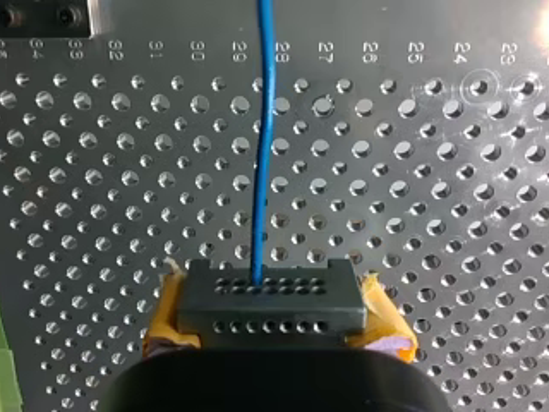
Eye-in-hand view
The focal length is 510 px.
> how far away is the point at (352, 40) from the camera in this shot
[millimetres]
approximately 237 mm
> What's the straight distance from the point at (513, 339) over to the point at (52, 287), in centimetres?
approximately 26.6 cm
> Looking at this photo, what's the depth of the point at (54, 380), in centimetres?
approximately 33.3 cm
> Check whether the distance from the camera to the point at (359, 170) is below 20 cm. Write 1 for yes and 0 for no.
0
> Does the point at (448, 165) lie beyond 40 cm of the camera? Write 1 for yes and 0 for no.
0
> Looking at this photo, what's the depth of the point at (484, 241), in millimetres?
approximately 267 mm
